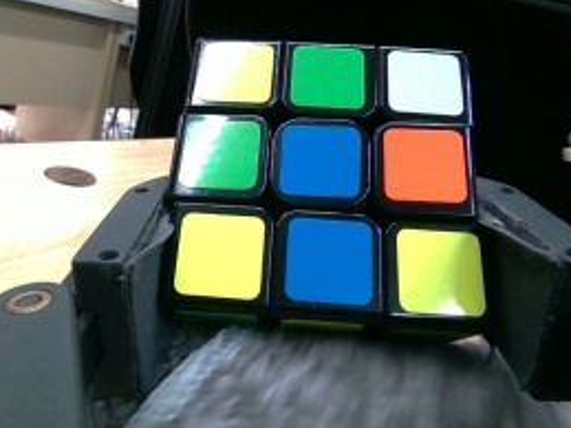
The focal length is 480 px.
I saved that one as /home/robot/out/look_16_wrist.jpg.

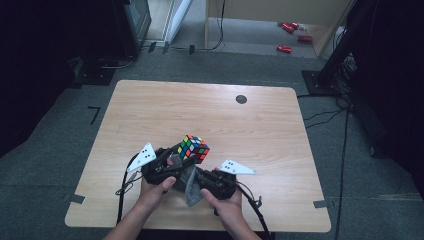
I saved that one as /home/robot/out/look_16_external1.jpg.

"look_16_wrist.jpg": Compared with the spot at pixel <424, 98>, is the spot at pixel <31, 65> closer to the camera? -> No
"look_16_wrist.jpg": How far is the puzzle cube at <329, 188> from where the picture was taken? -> 0.089m
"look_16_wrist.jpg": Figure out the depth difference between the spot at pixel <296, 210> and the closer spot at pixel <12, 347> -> 0.028m
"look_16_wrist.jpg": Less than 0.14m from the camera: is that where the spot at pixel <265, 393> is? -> Yes
